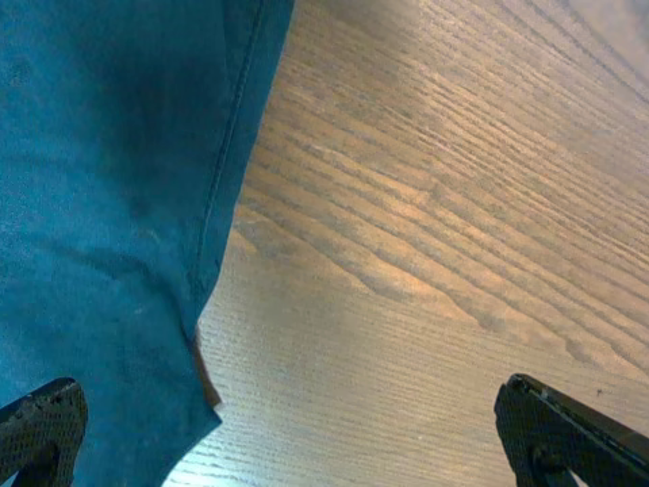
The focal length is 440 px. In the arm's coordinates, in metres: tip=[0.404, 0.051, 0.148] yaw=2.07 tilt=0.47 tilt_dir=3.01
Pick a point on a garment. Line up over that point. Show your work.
Garment: at (60, 114)
Going straight down, the gripper lands at: (212, 283)
Offset right in the picture ≈ -0.063 m
Offset up in the picture ≈ 0.078 m
Picture right, in the arm's axes = (cos(yaw), sin(yaw)) = (cos(2.07), sin(2.07)) = (-0.479, 0.878)
Picture up, in the arm's axes = (-sin(yaw), cos(yaw)) = (-0.878, -0.479)
Move = offset right × picture right + offset up × picture up = -0.063 × (-0.479, 0.878) + 0.078 × (-0.878, -0.479) = (-0.038, -0.093) m
New position = tip + move = (0.404, 0.051) + (-0.038, -0.093) = (0.366, -0.042) m
Length of the move = √((-0.038)² + (-0.093)²) = 0.100 m
Already lined up (within 0.02 m)? 0.100 ≥ 0.02, so no
